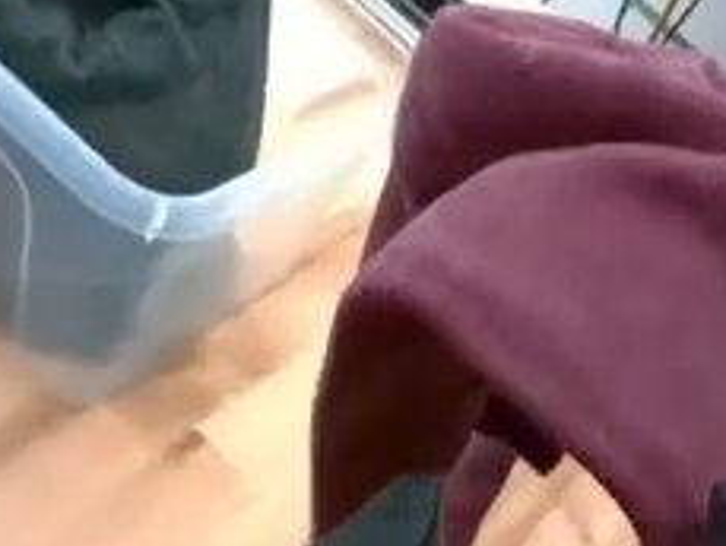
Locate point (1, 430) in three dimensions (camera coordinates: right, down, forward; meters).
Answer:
(-0.145, 0.065, 0.436)

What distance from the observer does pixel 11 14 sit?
39.9cm

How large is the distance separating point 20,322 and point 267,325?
117 mm

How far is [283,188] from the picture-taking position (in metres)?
0.378

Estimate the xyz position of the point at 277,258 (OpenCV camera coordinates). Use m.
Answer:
(-0.043, -0.007, 0.553)

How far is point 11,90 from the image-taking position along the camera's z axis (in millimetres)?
344

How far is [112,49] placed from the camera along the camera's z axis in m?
0.421

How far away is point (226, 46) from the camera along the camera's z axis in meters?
0.452

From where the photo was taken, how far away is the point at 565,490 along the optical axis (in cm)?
52.7

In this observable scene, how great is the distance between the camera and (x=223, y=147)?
1.538 ft

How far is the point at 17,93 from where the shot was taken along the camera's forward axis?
34.4 centimetres

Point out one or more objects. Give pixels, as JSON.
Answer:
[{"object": "hat", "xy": [632, 239]}]
